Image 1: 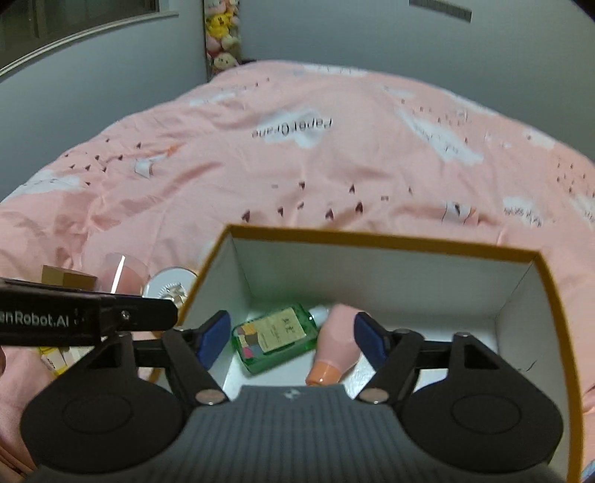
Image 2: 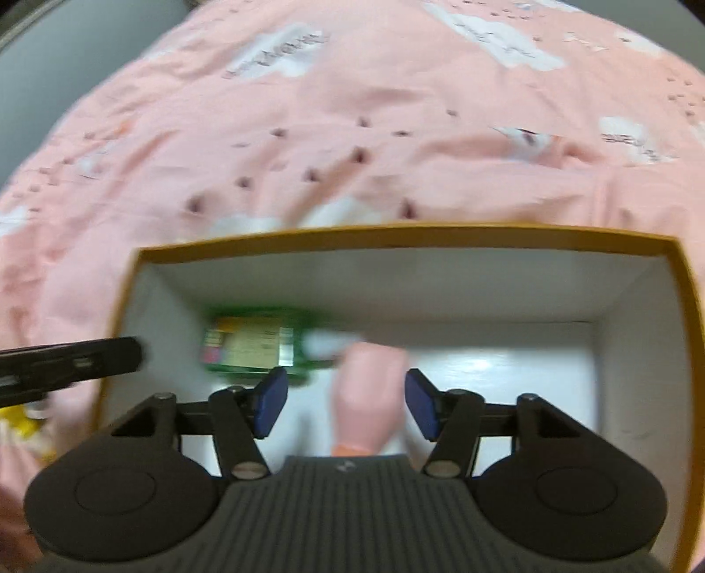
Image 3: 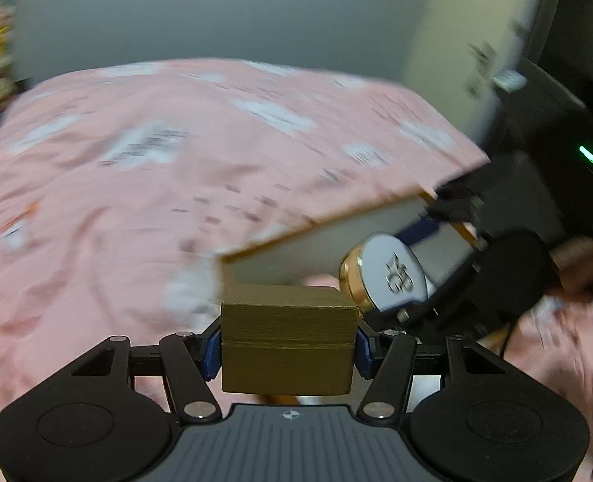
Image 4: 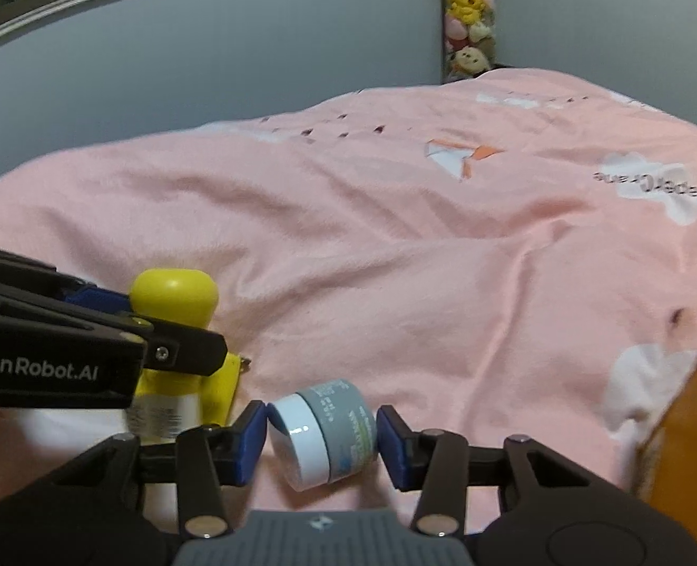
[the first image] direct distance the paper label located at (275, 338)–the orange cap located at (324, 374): 6.0 cm
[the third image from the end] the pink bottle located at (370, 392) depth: 17.5 cm
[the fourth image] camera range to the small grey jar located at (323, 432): 12.1 cm
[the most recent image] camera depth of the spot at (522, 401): 19.2 cm
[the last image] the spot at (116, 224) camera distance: 18.8 cm
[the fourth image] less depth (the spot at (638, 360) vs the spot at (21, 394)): the spot at (21, 394)
